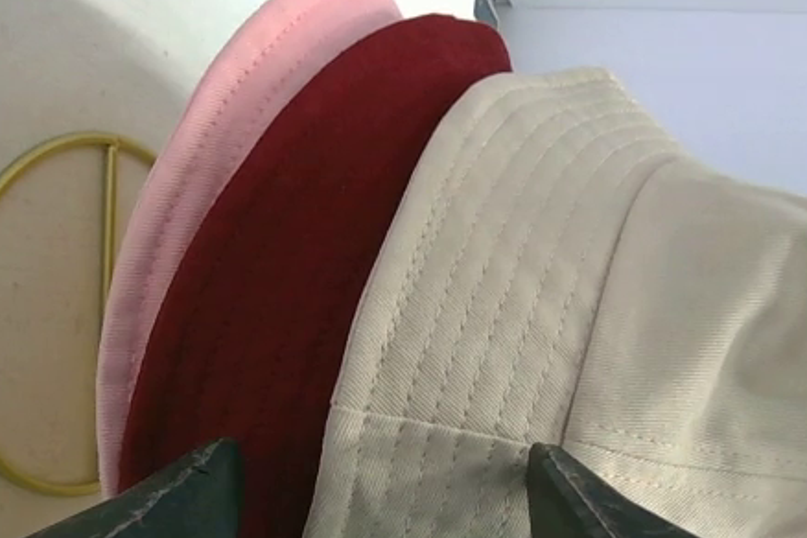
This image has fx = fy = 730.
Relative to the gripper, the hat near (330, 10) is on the left.
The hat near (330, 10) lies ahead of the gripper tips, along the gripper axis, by 101 millimetres.
